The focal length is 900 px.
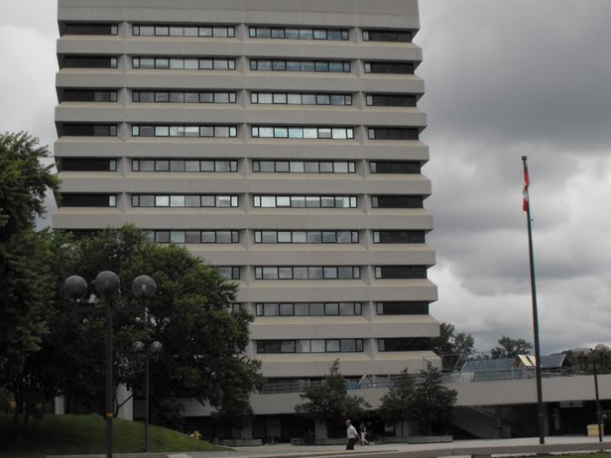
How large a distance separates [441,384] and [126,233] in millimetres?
24240

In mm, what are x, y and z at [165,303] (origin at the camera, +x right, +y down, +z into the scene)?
(-8654, 4623, 55384)

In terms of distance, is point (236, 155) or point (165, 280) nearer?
point (165, 280)

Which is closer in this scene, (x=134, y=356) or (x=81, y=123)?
(x=134, y=356)

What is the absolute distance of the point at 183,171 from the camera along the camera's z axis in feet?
256

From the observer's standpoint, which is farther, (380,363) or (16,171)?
(380,363)

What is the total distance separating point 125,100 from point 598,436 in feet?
159

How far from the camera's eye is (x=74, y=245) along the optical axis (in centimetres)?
5541

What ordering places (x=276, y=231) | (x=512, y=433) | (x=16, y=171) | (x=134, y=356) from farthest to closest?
(x=276, y=231) → (x=512, y=433) → (x=134, y=356) → (x=16, y=171)

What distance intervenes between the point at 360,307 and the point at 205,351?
25582mm

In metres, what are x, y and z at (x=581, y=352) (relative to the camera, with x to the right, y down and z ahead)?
(15.35, 6.88, 52.07)

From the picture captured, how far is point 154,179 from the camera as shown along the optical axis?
76.8 metres

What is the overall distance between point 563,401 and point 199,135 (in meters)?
37.1

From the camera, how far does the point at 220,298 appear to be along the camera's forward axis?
190ft

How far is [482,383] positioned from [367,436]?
463 inches

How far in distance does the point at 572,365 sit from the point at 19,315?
54123 mm

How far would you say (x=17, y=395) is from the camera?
43578mm

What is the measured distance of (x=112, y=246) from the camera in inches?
2150

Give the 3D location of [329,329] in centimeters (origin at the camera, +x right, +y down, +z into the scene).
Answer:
(203, 856, 7762)

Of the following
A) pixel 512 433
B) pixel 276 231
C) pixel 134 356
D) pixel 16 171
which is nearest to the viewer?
pixel 16 171

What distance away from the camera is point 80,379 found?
45.9 meters

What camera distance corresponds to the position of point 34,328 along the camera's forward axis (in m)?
36.4

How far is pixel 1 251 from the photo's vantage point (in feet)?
113
